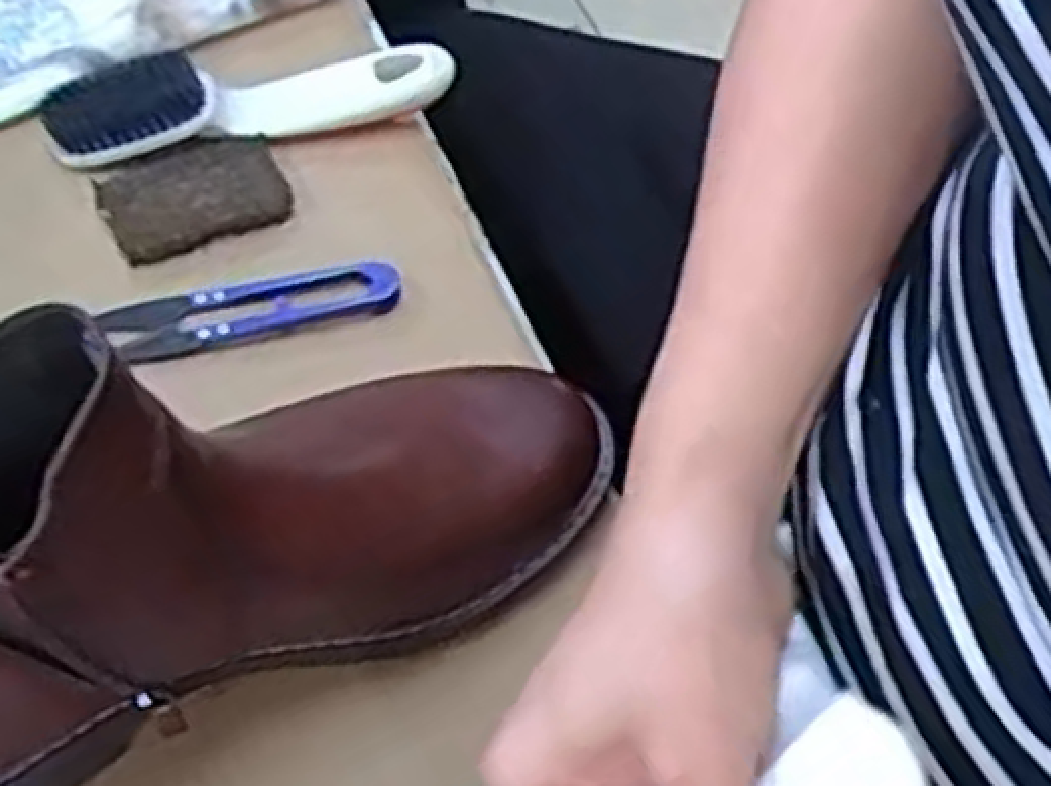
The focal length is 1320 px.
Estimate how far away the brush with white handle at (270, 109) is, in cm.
55.1
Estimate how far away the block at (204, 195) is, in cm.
53.0
